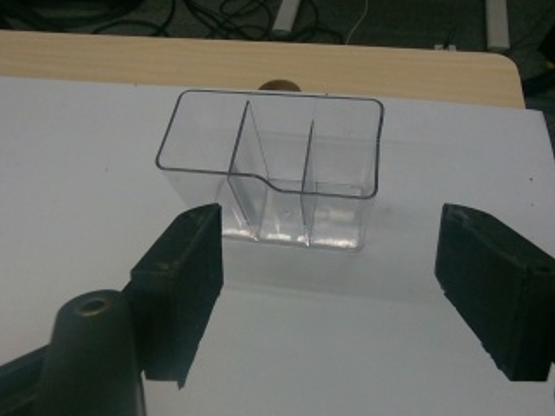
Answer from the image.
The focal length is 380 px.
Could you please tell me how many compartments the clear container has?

The clear container has three compartments.

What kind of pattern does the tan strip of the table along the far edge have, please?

A light wood grain

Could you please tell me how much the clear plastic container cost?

I can't tell what the container cost from this photo.

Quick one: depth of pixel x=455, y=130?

32.4 cm

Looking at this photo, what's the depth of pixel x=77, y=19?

143.3 cm

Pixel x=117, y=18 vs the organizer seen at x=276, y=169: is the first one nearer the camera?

no

